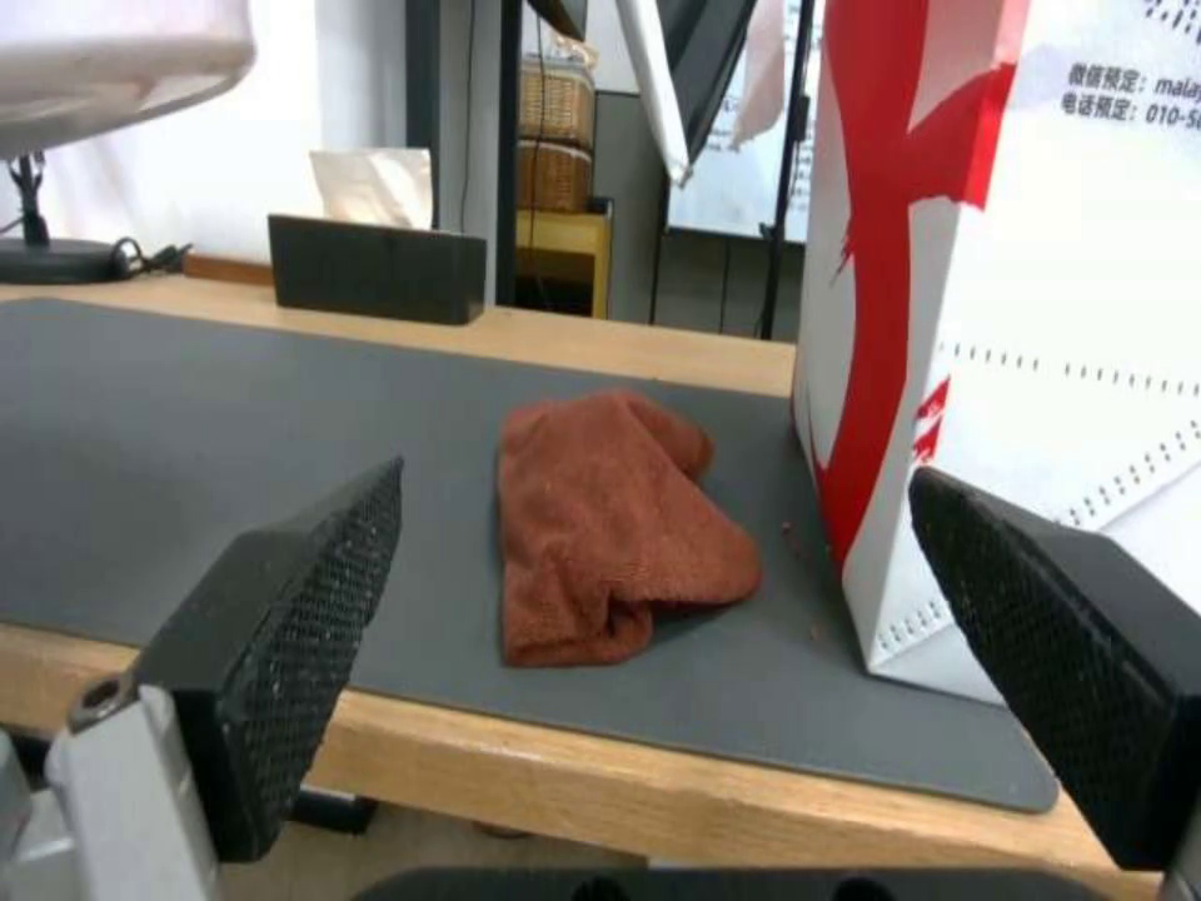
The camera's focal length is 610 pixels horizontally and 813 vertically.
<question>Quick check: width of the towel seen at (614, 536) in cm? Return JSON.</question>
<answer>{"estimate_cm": 9.9}</answer>
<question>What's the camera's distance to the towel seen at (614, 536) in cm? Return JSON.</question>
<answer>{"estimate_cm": 22.9}</answer>
